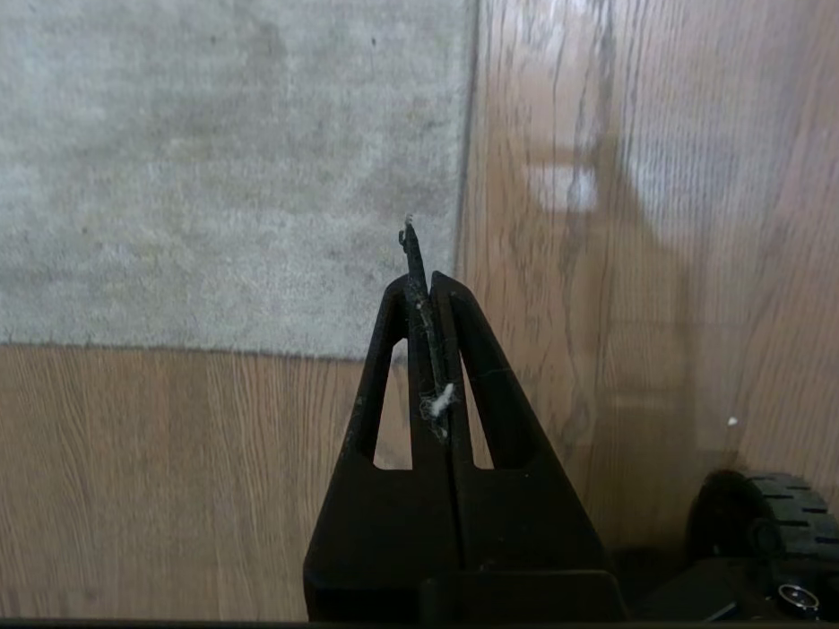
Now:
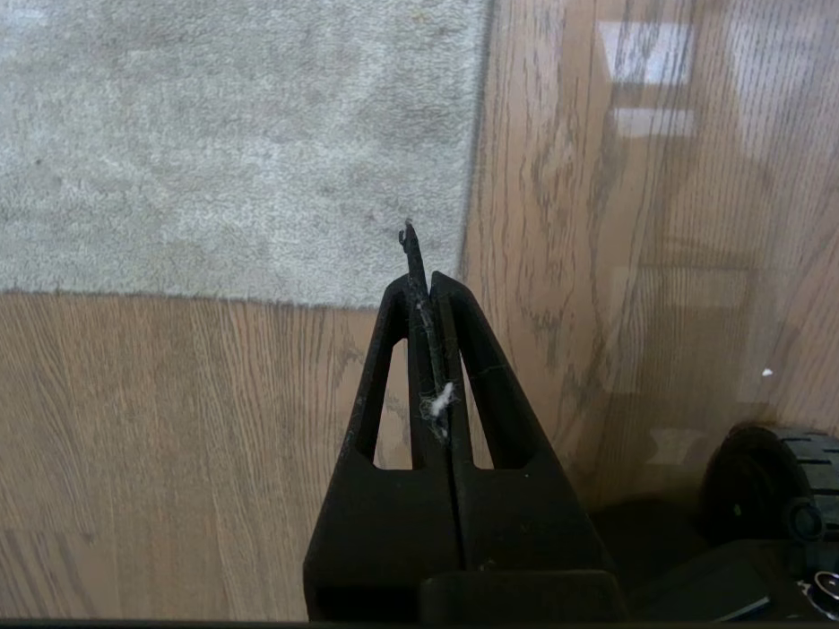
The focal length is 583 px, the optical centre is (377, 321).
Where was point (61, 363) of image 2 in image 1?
[83, 413]
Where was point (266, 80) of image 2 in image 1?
[284, 162]
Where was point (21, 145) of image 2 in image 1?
[70, 215]
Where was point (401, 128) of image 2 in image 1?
[397, 202]
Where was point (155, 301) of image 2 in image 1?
[175, 354]
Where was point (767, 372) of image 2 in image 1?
[732, 421]
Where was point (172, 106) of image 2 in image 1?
[203, 183]
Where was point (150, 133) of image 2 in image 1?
[183, 205]
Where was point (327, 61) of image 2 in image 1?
[335, 147]
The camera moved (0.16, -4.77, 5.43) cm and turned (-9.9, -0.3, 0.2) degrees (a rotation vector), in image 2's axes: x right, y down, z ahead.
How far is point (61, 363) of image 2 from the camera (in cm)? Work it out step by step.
In image 1: (83, 413)
Lens distortion: small
Without the rotation = (83, 413) rotated by (9.9, 0.3, -0.2) degrees = (91, 312)
Parallax in y = 312 - 363 = -51 px
Pixels from centre = 312 - 321 = -9 px
Depth = (focal length · move down - pixels from centre · move ahead) / parallax = (583 · (-4.77) - (-9) · 5.43) / (-51) = (-2780.91 - (-48.87)) / (-51) = -2732.04 / (-51) = 53.6 cm
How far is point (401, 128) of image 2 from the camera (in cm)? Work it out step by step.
In image 1: (397, 202)
Lens distortion: small
Without the rotation = (397, 202) rotated by (9.9, 0.3, -0.2) degrees = (401, 92)
Parallax in y = 92 - 128 = -36 px
Pixels from centre = 92 - 321 = -229 px
Depth = (focal length · move down - pixels from centre · move ahead) / parallax = (583 · (-4.77) - (-229) · 5.43) / (-36) = (-2780.91 - (-1243.47)) / (-36) = -1537.44 / (-36) = 42.7 cm
